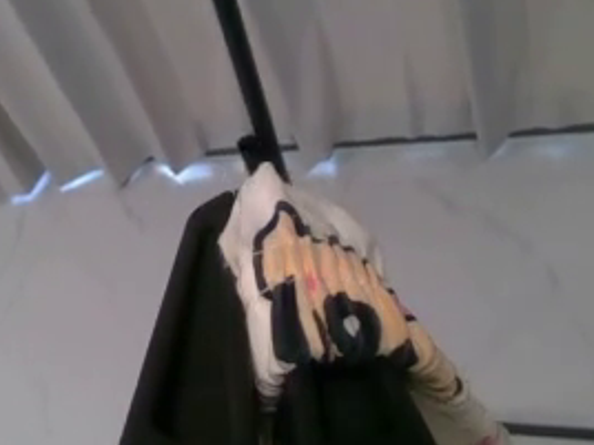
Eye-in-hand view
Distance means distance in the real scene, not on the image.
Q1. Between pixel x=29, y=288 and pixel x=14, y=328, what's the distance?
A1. ~0.13 metres

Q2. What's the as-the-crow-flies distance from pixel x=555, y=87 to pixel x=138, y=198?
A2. ~1.04 metres

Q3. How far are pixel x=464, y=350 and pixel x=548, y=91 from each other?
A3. ~0.63 metres

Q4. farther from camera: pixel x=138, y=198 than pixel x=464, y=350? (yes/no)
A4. yes

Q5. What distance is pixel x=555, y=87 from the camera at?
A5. ~1.66 metres

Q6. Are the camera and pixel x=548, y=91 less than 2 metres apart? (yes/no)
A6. yes

